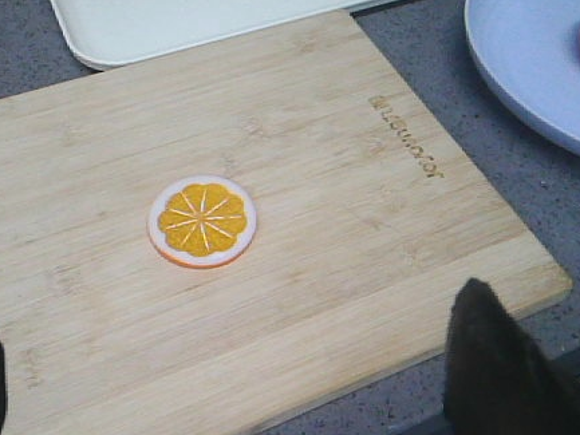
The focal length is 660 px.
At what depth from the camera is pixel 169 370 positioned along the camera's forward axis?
29.4 centimetres

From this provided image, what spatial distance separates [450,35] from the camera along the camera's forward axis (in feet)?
1.546

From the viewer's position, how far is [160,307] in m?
0.311

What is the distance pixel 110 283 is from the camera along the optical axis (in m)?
0.317

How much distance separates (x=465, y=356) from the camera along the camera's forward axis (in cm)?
10.1

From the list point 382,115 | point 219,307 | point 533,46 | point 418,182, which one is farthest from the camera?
point 533,46

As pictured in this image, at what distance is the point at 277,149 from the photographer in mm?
375

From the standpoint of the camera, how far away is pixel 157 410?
11.18 inches

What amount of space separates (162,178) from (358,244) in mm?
112

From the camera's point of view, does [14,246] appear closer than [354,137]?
Yes

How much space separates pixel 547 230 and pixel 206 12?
0.874 ft

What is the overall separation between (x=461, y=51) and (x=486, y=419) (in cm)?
40.5

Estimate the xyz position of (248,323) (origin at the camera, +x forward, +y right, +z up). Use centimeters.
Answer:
(31.0, -2.0, -5.0)

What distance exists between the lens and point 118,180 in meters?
0.354

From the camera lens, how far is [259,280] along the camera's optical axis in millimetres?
324

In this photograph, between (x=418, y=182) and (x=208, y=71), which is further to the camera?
(x=208, y=71)

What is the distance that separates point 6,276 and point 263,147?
154mm

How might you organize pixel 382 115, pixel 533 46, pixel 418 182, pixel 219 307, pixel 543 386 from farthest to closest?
pixel 533 46, pixel 382 115, pixel 418 182, pixel 219 307, pixel 543 386

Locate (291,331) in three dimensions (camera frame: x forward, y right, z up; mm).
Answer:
(310, 1, -54)

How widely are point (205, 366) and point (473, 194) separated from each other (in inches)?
6.84

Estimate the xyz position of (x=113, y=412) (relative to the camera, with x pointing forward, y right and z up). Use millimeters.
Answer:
(282, -77, -85)

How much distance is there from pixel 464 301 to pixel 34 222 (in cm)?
27.9

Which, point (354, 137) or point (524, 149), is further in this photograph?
point (524, 149)
